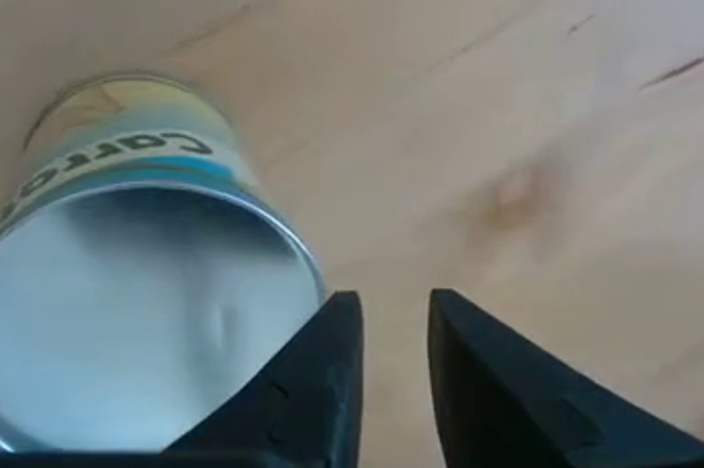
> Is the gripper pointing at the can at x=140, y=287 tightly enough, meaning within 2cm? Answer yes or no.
no
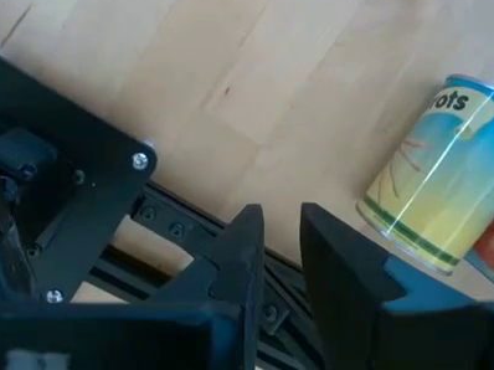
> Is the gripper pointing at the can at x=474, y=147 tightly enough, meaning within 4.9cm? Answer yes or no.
no
